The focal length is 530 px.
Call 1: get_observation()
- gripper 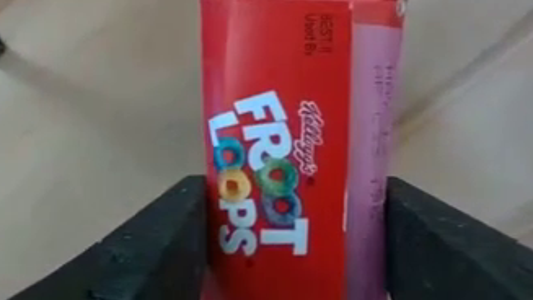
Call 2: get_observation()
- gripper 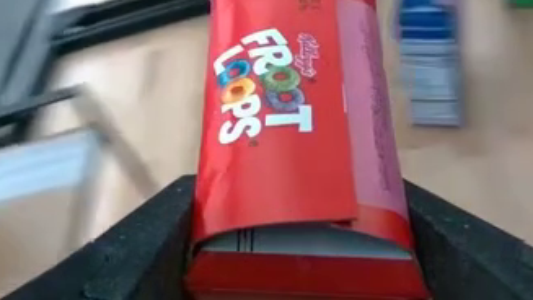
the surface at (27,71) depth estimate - 91.8 inches
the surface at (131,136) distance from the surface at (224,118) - 19.2 inches
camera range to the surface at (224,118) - 3.9 inches
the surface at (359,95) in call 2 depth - 4.0 inches
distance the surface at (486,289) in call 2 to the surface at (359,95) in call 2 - 1.7 inches
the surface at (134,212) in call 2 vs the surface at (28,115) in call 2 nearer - the surface at (134,212) in call 2
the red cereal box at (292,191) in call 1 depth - 3.7 inches
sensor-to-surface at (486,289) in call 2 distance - 2.8 inches
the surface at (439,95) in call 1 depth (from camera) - 8.5 inches
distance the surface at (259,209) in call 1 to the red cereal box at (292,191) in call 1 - 0.3 inches
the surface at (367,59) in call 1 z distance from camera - 3.6 inches
